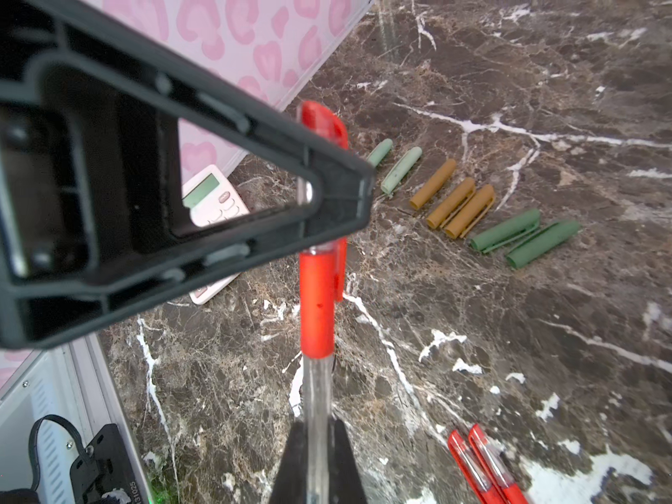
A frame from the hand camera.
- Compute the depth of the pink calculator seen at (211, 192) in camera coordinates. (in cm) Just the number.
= 37.4
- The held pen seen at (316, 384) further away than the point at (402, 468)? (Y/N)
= N
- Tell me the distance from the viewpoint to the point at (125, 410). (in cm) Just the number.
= 32.9
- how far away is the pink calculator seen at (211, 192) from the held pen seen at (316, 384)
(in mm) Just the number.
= 350
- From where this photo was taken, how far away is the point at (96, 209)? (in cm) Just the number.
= 5.7
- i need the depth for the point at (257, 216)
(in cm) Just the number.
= 8.5
